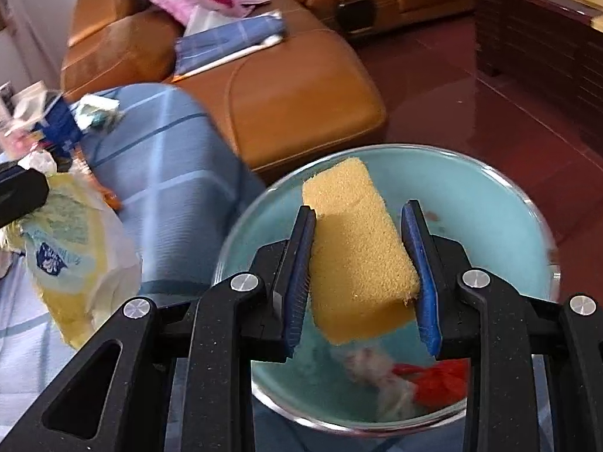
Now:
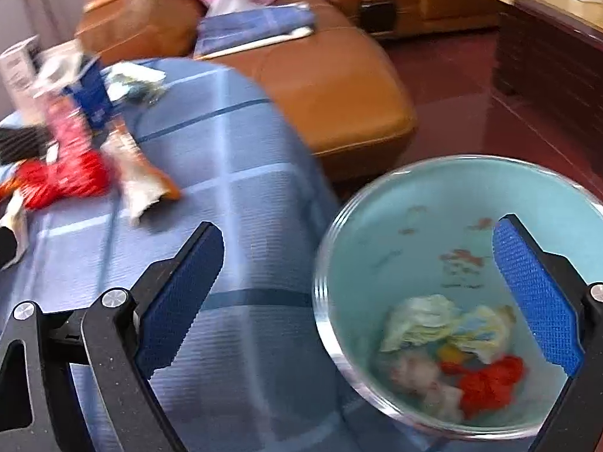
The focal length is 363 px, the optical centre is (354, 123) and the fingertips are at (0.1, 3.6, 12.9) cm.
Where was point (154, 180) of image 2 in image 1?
[99, 197]
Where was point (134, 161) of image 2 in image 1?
[87, 182]
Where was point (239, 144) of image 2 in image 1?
[169, 157]
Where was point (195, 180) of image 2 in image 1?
[131, 193]
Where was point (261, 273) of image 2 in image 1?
[169, 266]
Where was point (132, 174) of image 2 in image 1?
[84, 194]
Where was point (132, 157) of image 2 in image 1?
[87, 179]
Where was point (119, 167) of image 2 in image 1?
[77, 189]
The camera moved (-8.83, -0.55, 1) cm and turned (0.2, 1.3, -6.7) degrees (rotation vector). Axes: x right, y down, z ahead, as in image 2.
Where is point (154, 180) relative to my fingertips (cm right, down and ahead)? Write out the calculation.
Same point in image 1: (99, 197)
Lens distortion: too large to triangulate
Depth by eye ≈ 25.0 cm
Right of the camera ≈ -15.6 cm
Down from the camera ≈ 4.4 cm
Offset = (right, down, depth) − fingertips = (-15.6, 4.4, 25.0) − (0.1, 3.6, 12.9) = (-15.7, 0.8, 12.1) cm
Between the fingers? no
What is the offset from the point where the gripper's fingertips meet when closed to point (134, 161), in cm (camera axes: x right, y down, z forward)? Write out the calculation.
Same point in image 1: (87, 182)
Lens distortion: too large to triangulate
Depth by eye ≈ 27.2 cm
Right of the camera ≈ -19.1 cm
Down from the camera ≈ 3.2 cm
Offset = (right, down, depth) − fingertips = (-19.1, 3.2, 27.2) − (0.1, 3.6, 12.9) = (-19.2, -0.4, 14.3) cm
Between the fingers? no
